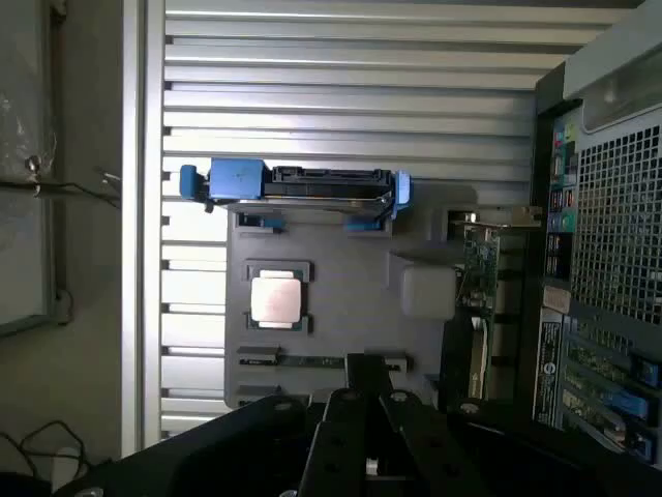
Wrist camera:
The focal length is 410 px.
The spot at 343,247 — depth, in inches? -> 14.1
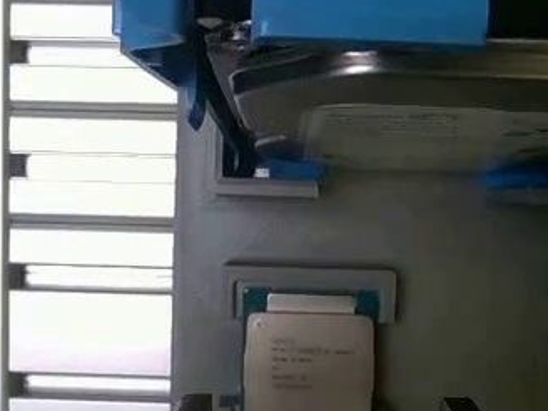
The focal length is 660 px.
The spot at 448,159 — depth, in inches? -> 7.3
